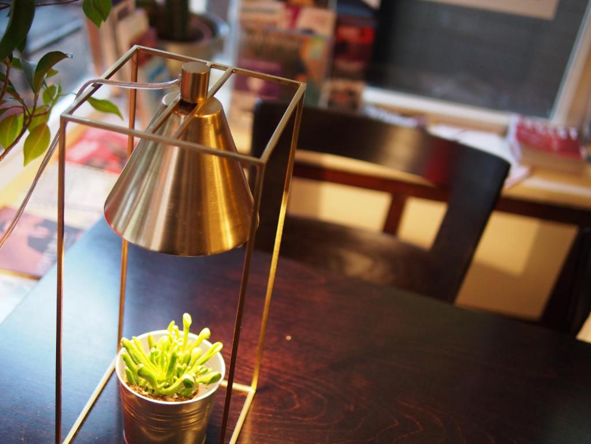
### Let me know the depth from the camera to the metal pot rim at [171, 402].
approximately 96.3 centimetres

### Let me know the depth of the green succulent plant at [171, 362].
approximately 97.0 centimetres

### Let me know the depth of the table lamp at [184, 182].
approximately 87.9 centimetres

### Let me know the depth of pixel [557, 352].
approximately 119.0 centimetres

